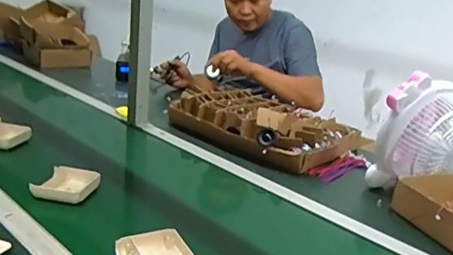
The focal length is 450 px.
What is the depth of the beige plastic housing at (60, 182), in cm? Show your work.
Opposite edges: (29, 183), (91, 194)
True size ~ 11.4 cm
Size in pixels = sqrt((91 - 29)**2 + (194 - 183)**2) = 63 px
Distance from the camera = focal length * true size / size in pixels = 450 * 11.4 / 63 = 81.4 cm
